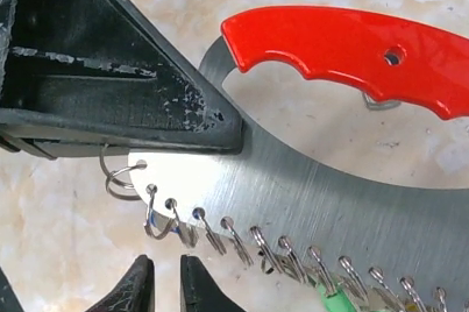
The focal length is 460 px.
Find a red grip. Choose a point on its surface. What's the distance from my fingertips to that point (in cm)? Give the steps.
Where the fingertips would meet: pixel (170, 264), depth ≈ 14.9 cm
Red grip: pixel (443, 71), depth ≈ 14.7 cm
Forward = object depth - fingertip depth = 14.7 - 14.9 = -0.2 cm
Right of the fingertips ≈ 8.9 cm
Down from the fingertips ≈ -6.3 cm
Distance = √(forward² + right² + down²) = √((-0.2)² + 8.9² + (-6.3)²) = 10.9 cm
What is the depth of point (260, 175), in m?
0.153
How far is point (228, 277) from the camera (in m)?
0.254
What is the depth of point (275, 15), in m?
0.158
